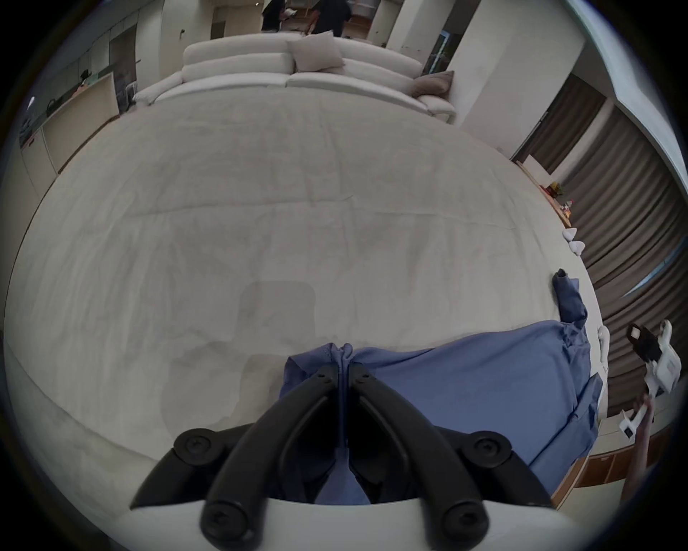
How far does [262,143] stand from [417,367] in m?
0.313

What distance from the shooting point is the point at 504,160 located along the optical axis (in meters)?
0.634

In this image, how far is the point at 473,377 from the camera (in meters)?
0.144

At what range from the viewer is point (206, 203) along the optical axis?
0.160 m

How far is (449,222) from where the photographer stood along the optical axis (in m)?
0.232

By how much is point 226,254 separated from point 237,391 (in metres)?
0.102

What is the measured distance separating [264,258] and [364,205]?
4.55 inches

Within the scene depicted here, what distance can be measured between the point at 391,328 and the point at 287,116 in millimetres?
385

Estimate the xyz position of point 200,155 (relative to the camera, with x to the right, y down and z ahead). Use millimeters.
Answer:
(-188, -158, 192)

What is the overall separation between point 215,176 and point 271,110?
24.1cm

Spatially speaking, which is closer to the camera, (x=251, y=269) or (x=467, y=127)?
(x=251, y=269)

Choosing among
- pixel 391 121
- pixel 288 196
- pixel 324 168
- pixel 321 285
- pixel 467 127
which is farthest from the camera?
pixel 467 127

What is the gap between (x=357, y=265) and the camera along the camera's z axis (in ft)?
0.548

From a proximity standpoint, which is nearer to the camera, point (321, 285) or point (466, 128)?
point (321, 285)

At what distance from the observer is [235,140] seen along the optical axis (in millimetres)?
219

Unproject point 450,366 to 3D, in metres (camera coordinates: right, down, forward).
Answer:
(0.087, 0.074, 0.143)

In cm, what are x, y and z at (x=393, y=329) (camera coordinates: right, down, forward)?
(3.8, 4.0, 14.9)

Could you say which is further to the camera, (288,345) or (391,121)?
(391,121)

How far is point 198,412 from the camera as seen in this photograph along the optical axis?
89 mm

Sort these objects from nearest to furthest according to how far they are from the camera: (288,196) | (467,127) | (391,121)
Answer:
1. (288,196)
2. (391,121)
3. (467,127)

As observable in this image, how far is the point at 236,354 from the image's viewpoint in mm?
114

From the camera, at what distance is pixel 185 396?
0.297 ft

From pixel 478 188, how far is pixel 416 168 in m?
0.158
